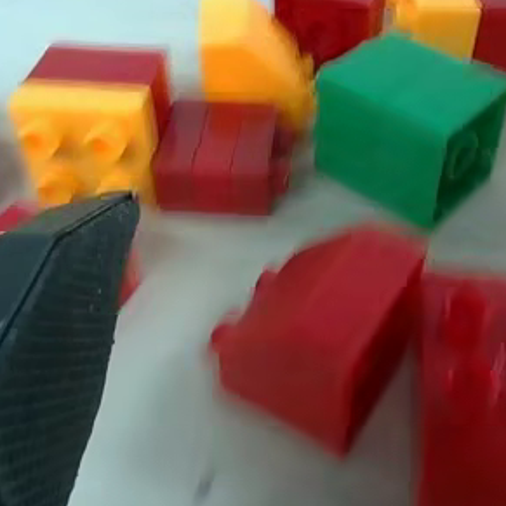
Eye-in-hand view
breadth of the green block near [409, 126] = 5.3 cm
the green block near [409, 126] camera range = 17.0 cm
